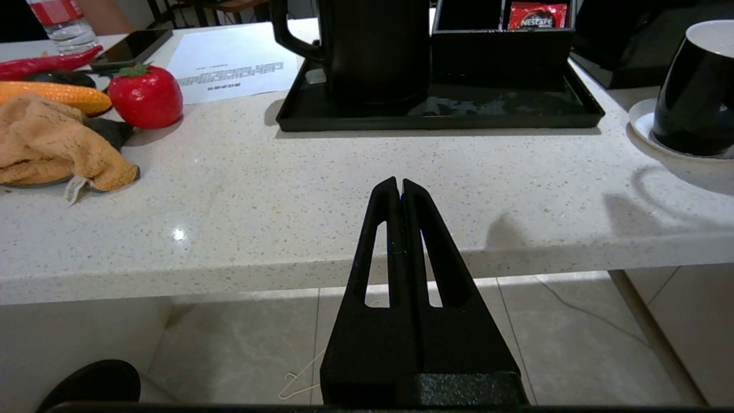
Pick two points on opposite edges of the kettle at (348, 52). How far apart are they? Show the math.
Real size ≈ 16.3 cm
Opposite edges: (293, 52), (429, 52)
Size in the image = 429 - 293 = 136 px
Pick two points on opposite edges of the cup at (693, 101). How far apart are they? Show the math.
Real size ≈ 11.4 cm
Opposite edges: (693, 25), (693, 154)
Size in the image = 154 - 25 = 129 px
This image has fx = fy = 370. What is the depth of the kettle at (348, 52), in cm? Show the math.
Distance from the camera = focal length · real size / size in the image = 370 · 16.3 / 136 = 44.3 cm
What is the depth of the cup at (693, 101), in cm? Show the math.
Distance from the camera = focal length · real size / size in the image = 370 · 11.4 / 129 = 32.7 cm
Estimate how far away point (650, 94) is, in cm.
43.7
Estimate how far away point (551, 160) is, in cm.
36.4
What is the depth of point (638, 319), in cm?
108.2
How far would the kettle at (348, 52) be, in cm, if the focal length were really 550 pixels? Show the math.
Distance from the camera = focal length · real size / size in the image = 550 · 16.3 / 136 = 65.9 cm
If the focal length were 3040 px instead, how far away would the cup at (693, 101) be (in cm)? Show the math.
Distance from the camera = focal length · real size / size in the image = 3040 · 11.4 / 129 = 268.7 cm
